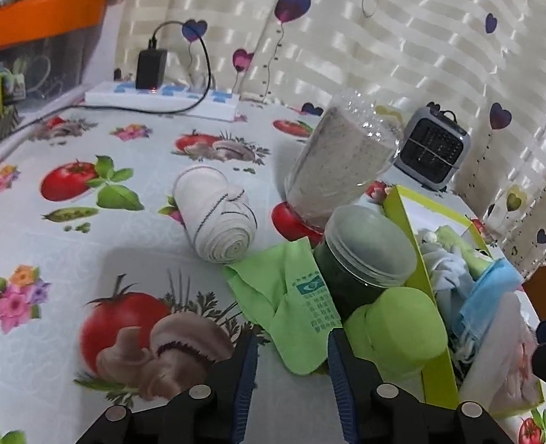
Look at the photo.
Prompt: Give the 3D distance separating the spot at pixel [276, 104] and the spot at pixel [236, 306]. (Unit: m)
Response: roughly 0.471m

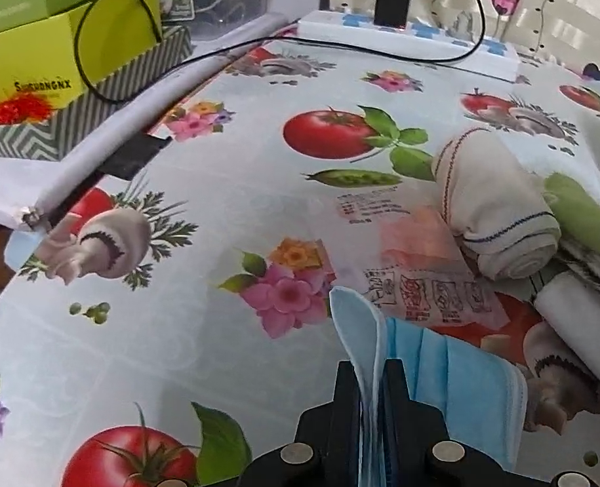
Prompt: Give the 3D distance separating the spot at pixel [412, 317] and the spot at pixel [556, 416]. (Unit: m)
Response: roughly 0.079m

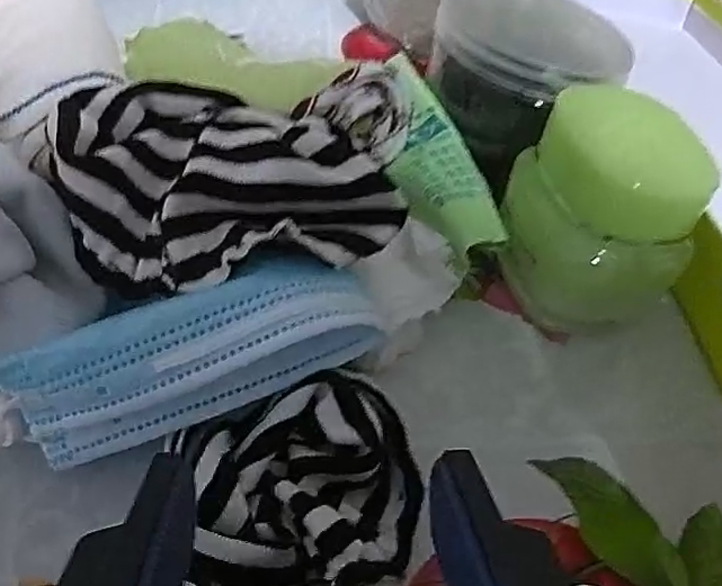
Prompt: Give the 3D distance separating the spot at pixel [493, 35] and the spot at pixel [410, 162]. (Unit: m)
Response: roughly 0.050m

